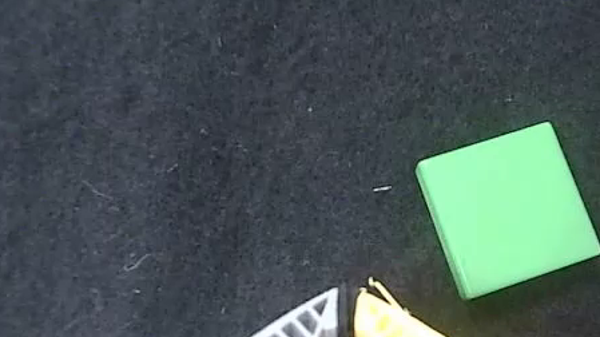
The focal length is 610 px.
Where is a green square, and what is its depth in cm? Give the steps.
Pixel: (508, 207)
Endpoints: (437, 233), (576, 185)
Apparent size = √((576 − 437)² + (233 − 185)²) = 147 px
Actual size ≈ 3.5 cm
Distance from the camera = focal length × actual size / apparent size = 610 × 3.5 / 147 = 14.5 cm
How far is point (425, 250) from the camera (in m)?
0.151
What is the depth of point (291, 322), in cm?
11.5
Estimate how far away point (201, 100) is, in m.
0.154
